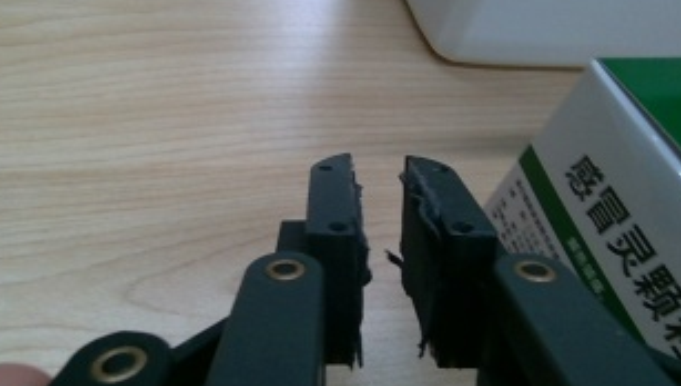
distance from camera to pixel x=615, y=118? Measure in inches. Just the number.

4.4

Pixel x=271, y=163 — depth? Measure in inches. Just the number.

6.7

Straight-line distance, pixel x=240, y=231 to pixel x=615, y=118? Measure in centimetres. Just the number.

10.7

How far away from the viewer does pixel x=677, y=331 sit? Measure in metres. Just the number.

0.091

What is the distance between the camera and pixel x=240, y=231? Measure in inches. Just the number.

6.0

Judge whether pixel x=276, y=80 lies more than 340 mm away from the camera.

No

